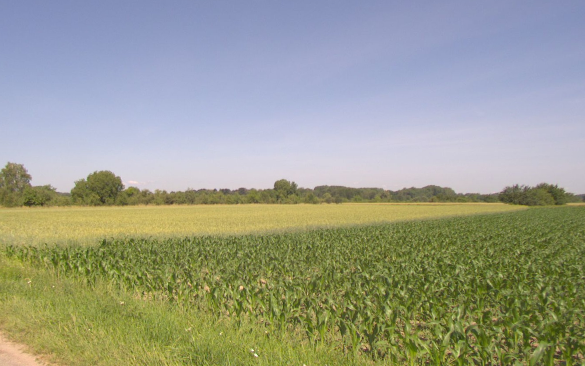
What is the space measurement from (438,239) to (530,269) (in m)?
9.85

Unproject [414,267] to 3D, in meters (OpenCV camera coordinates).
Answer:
(3.04, 2.08, 11.57)

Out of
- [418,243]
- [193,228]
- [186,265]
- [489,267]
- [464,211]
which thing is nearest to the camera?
[489,267]

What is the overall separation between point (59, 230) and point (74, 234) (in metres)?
1.18

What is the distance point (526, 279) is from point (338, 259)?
15.1 ft

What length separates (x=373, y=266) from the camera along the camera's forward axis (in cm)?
1139

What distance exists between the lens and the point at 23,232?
17.7 metres

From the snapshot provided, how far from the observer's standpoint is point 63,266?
1030 cm

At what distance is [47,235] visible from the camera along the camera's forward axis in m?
17.3

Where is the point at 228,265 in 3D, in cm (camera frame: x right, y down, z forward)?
(-200, 248, 1347)

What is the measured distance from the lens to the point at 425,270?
10.4 meters

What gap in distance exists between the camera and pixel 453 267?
12.1 metres

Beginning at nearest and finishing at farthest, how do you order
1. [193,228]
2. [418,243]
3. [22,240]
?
1. [22,240]
2. [418,243]
3. [193,228]

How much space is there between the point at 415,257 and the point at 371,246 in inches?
171

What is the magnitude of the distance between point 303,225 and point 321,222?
15.9 feet

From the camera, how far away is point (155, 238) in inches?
776

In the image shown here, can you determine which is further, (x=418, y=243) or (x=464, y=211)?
(x=464, y=211)

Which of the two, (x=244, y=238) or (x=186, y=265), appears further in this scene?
(x=244, y=238)

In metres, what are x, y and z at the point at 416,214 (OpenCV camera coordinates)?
(15.11, 3.76, 56.88)

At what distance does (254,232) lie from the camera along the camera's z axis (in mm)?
25910

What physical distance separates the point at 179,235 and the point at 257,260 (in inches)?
330

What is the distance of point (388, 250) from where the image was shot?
16.3 m
